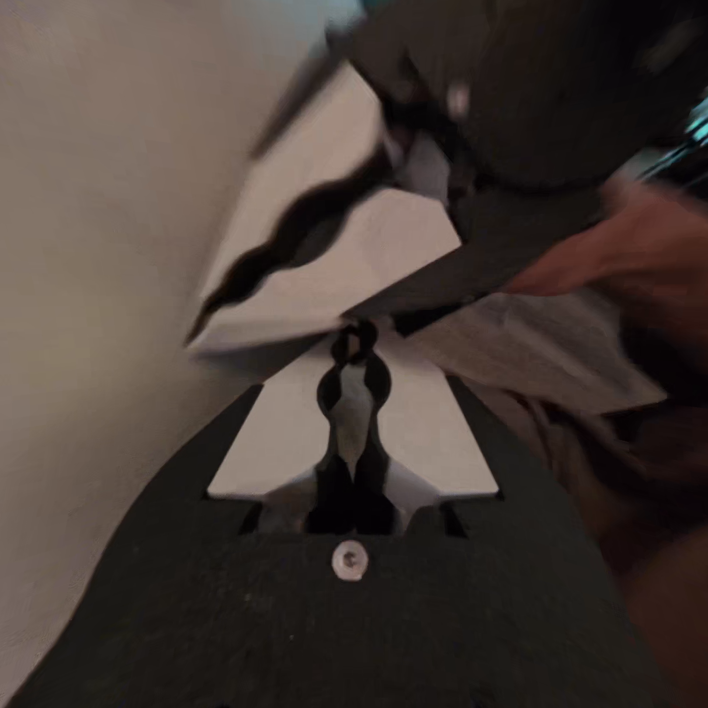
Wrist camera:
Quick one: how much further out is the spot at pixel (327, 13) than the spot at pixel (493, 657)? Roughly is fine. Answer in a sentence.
The gap is 0.18 metres.
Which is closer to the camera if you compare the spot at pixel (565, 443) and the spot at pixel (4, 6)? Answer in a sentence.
The spot at pixel (4, 6) is nearer.
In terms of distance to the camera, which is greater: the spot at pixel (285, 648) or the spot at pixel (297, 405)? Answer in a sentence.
The spot at pixel (297, 405) is the farther one.
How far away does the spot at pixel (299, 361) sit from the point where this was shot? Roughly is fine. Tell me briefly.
Roughly 0.10 metres.
